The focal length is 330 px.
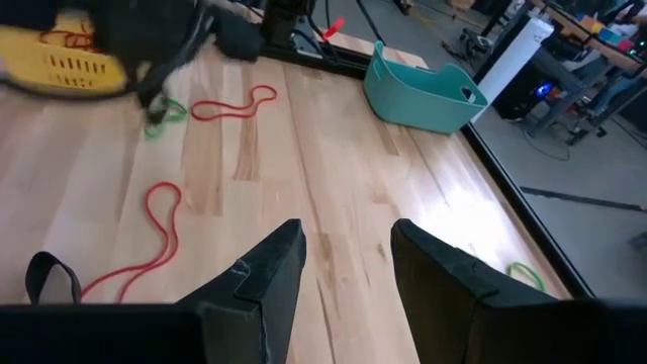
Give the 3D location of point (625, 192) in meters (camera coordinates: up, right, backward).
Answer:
(-0.120, 2.703, -2.902)

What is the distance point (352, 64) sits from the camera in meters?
0.62

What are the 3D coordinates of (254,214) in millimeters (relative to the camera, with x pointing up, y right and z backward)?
(-36, -69, -338)

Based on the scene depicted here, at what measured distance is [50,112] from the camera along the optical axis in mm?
329

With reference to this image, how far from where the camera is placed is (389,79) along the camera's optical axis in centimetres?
50.8

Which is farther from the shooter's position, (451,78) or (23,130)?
(451,78)

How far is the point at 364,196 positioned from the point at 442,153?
217 millimetres

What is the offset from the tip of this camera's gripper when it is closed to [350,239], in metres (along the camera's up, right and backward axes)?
(-0.047, 0.021, -0.254)

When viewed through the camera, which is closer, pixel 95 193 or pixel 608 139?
pixel 95 193

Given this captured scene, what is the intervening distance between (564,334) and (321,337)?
0.27m

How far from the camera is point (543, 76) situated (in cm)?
282.8

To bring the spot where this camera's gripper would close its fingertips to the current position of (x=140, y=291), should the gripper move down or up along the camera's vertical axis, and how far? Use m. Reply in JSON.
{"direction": "down", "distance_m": 0.068}

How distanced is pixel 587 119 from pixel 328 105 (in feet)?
11.90

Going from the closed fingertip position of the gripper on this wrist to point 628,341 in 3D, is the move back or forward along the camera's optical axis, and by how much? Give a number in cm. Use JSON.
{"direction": "back", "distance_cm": 7.3}

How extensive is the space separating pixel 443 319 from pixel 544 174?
3.05m

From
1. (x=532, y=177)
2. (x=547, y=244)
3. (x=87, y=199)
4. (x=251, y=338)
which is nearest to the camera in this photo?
(x=251, y=338)

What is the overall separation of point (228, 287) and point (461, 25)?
17.543 feet

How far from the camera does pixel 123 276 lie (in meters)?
0.26

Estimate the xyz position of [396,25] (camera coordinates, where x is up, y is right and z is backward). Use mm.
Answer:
(1710, 840, -3659)

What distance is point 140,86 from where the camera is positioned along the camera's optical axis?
0.29 m

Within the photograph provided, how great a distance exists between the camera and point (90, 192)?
0.29 m

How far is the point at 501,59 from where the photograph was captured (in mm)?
1710

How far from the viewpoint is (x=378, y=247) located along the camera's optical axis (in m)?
0.37

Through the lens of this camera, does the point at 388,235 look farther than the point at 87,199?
Yes

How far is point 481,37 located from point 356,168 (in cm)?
423.8

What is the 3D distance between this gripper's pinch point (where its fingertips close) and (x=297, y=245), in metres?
0.03

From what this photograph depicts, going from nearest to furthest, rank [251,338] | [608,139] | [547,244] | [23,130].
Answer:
[251,338] < [23,130] < [547,244] < [608,139]
